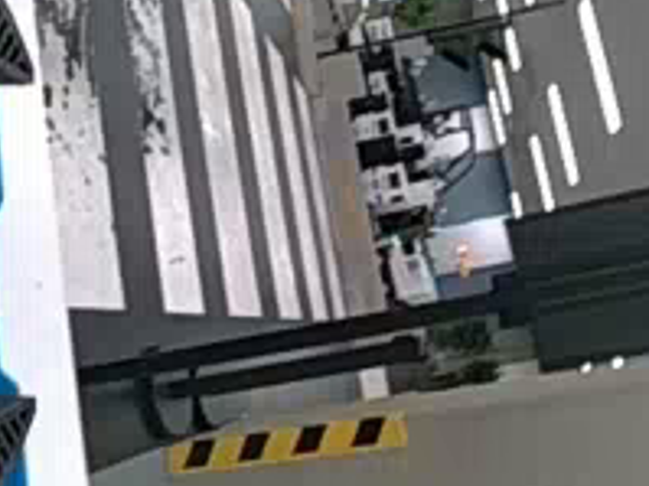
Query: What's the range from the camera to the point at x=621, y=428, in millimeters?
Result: 2101
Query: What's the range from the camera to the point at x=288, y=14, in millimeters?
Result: 6818
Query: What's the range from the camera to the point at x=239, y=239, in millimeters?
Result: 3696
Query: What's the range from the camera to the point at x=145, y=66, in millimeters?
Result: 2855
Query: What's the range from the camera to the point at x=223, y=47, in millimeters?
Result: 4167
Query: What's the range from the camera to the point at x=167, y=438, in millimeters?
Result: 2373
